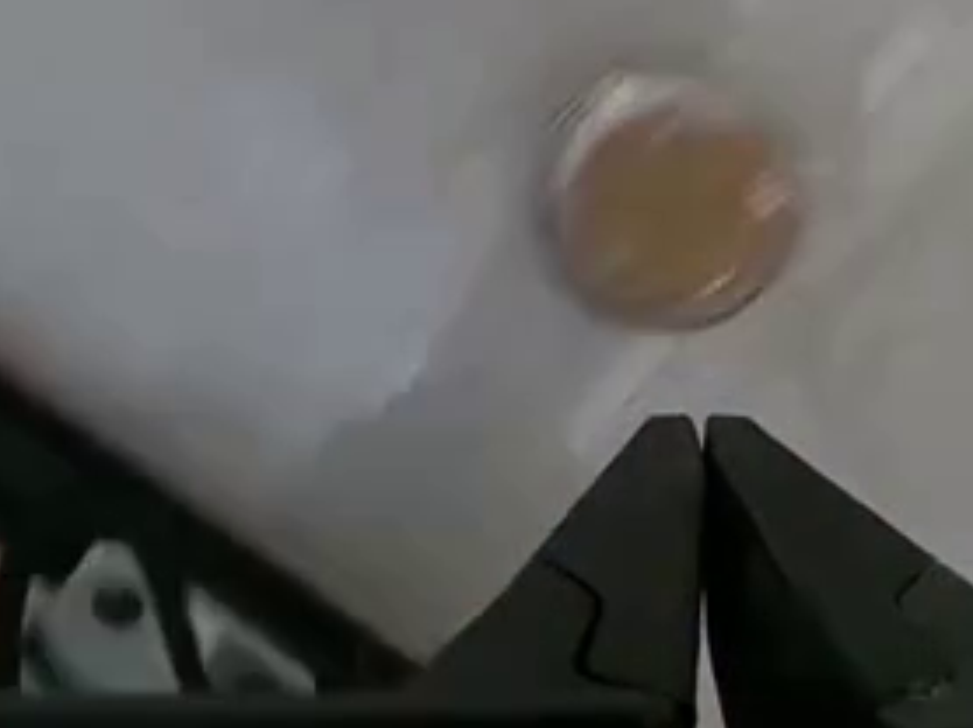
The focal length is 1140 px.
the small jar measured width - 0.050 m
